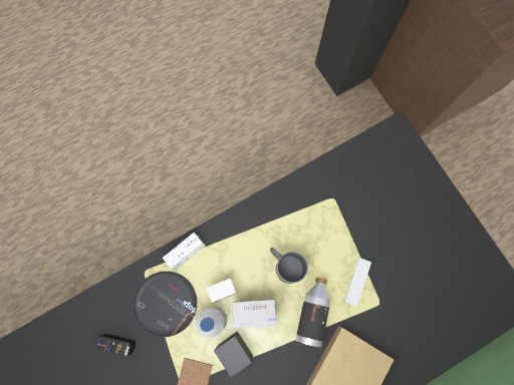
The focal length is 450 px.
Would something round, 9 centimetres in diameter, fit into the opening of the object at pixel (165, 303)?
Yes.

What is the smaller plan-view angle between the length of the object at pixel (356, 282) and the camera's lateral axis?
About 69°.

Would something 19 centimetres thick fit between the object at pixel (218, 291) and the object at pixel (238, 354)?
No.

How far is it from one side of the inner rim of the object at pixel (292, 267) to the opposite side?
About 7 centimetres.

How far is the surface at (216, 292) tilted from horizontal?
About 0°.

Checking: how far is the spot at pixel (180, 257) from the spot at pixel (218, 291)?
About 14 centimetres.

